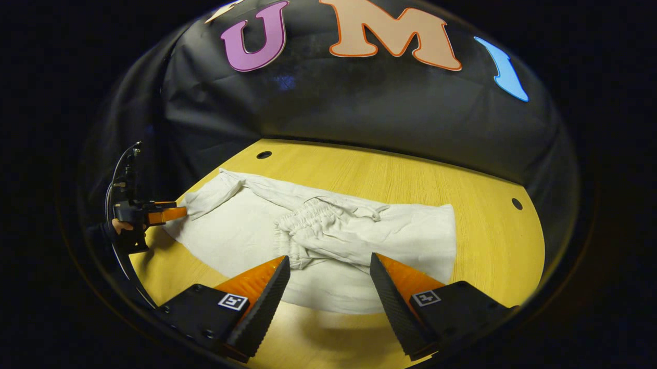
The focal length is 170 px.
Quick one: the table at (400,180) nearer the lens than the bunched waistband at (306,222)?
no
